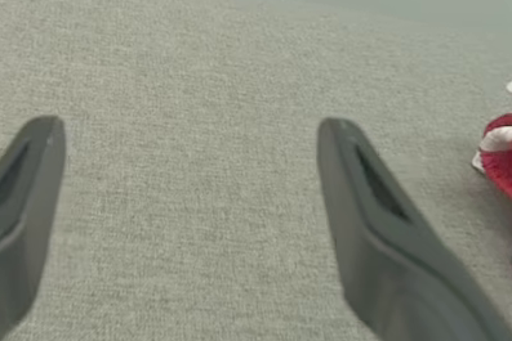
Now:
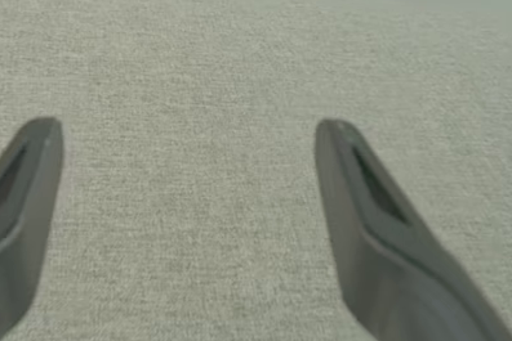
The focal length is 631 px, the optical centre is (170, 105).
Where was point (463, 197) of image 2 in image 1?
[467, 201]
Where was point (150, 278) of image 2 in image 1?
[188, 244]
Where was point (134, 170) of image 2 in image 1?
[176, 153]
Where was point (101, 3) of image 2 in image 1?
[146, 3]
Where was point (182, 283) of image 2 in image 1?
[216, 251]
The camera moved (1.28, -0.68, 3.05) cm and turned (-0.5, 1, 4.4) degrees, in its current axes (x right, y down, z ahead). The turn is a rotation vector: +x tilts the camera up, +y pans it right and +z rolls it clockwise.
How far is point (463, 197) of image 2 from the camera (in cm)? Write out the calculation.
Match in image 1: (467, 201)
Lens distortion: small
With the camera's turn undone = (467, 201) rotated by (0.5, -1, -4.4) degrees = (460, 172)
Disparity in y = 172 - 197 = -25 px
Pixels from centre = 172 - 105 = 67 px
Depth = (focal length × move down - pixels from centre × move ahead) / disparity = (631 × (-0.68) - 67 × 3.05) / (-25) = (-429.08 - 204.35) / (-25) = -633.43 / (-25) = 25.3 cm
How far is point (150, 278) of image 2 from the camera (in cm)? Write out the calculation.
Match in image 1: (188, 244)
Lens distortion: small
With the camera's turn undone = (188, 244) rotated by (0.5, -1, -4.4) degrees = (187, 237)
Disparity in y = 237 - 278 = -41 px
Pixels from centre = 237 - 105 = 132 px
Depth = (focal length × move down - pixels from centre × move ahead) / disparity = (631 × (-0.68) - 132 × 3.05) / (-41) = (-429.08 - 402.6) / (-41) = -831.68 / (-41) = 20.3 cm
